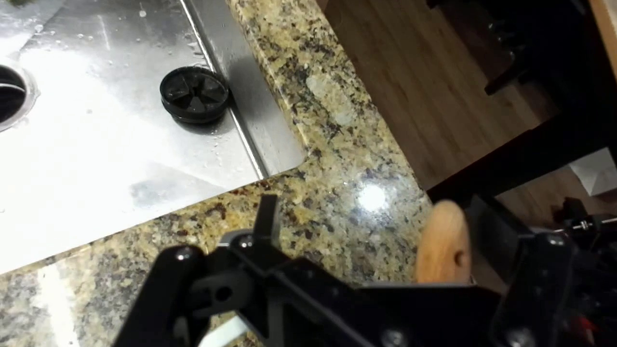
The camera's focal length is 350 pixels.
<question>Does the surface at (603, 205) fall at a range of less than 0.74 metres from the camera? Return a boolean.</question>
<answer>False</answer>
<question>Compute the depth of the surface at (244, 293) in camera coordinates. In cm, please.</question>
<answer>Around 11.7 centimetres.</answer>
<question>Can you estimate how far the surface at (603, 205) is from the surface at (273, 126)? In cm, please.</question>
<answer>Estimated: 176.3 centimetres.</answer>
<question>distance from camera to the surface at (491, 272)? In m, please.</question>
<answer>Depth: 1.303 metres.</answer>
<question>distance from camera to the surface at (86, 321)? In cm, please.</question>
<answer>Somewhere near 23.0 centimetres.</answer>
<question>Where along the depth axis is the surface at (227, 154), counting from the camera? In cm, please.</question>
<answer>Close to 46.5 centimetres.</answer>
